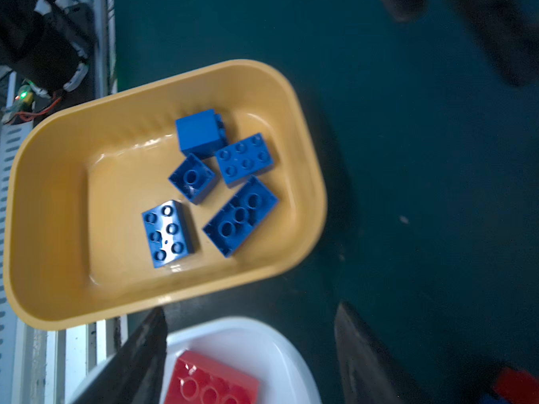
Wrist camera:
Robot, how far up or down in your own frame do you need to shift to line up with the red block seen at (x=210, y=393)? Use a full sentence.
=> The up/down move of the end effector in its own frame that lines it up with the red block seen at (x=210, y=393) is 140 mm down.
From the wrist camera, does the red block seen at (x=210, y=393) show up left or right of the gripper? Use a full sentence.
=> Relative to my fingers, the red block seen at (x=210, y=393) is on my left.
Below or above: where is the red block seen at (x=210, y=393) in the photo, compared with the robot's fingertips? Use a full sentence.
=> The red block seen at (x=210, y=393) appears below the robot's fingertips in the photo.
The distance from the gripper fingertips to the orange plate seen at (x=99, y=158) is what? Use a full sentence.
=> Measured at the fingertips, my distance to the orange plate is 255 mm.
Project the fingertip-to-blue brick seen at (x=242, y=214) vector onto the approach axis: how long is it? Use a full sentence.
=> In the pointing direction, the distance still to close between the jaws and the blue brick seen at (x=242, y=214) is 130 mm.
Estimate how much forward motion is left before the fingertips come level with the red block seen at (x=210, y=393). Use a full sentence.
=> In the gripper's forward direction, the gap from the tips to the red block seen at (x=210, y=393) measures 43 mm.
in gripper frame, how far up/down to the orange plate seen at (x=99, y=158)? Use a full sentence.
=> For the arm to point straight at the orange plate seen at (x=99, y=158), its up/down shift in the gripper's frame is 35 mm down.
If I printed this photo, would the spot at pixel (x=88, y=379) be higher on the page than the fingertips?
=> No.
